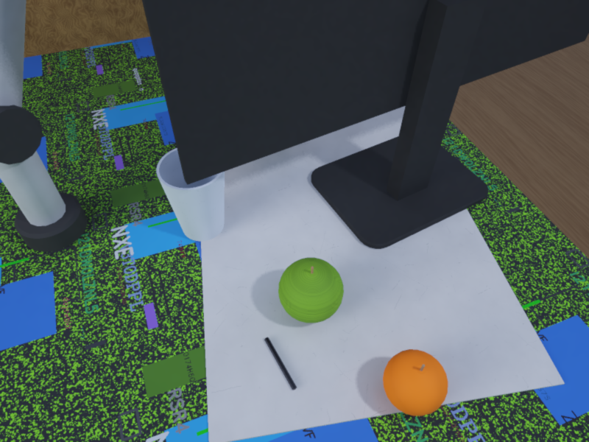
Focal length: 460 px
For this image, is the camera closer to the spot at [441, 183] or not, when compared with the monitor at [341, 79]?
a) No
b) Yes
a
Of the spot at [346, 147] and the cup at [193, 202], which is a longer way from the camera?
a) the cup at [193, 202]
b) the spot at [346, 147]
b
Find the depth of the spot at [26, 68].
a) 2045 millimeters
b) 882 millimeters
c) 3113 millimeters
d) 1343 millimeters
b
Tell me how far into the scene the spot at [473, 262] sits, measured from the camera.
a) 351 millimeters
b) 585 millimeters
b
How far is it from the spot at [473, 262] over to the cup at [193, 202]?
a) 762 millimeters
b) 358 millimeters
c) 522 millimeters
b
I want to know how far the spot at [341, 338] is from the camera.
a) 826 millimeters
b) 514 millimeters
b
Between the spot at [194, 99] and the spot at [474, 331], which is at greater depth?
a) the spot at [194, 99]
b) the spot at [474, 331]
b
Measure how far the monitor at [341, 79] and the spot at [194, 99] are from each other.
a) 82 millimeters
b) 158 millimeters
b
